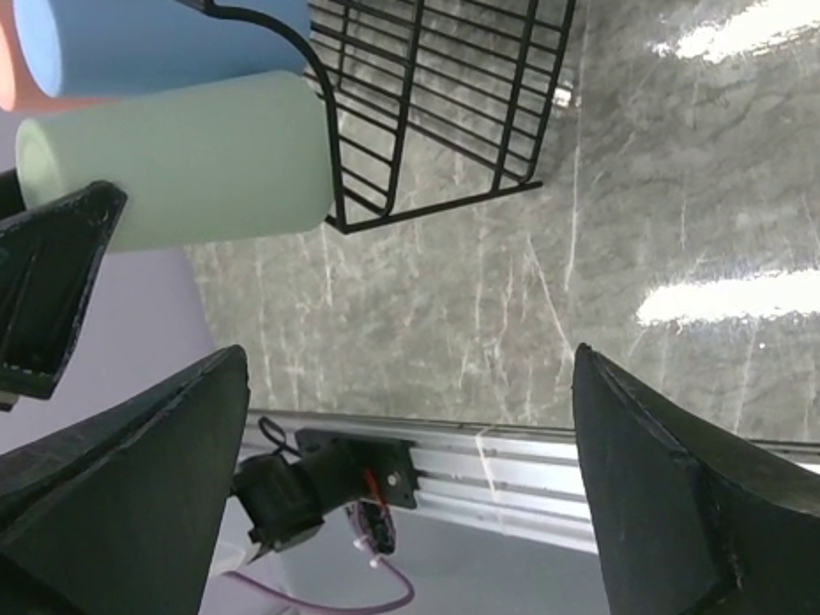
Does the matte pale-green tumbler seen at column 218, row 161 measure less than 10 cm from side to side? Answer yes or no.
yes
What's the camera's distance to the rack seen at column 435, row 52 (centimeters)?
about 50.6 cm
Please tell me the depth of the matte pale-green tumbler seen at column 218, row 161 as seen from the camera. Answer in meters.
about 0.309 m
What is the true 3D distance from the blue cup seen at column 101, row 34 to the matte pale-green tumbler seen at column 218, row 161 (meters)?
about 0.083 m
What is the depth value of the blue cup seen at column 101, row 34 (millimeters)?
about 318 mm
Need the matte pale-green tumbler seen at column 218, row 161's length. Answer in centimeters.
about 13.4 cm
